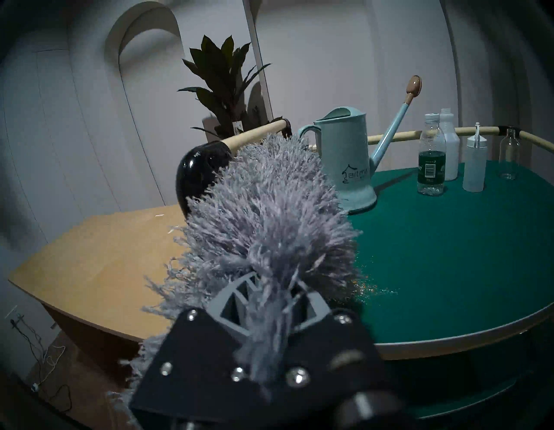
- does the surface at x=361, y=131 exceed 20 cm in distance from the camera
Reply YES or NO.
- YES
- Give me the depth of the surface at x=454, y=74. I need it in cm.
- 106.1 cm
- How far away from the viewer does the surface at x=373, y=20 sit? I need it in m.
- 1.094 m
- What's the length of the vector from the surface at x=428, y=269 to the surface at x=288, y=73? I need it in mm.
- 1609 mm
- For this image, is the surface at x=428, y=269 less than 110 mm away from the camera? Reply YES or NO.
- NO
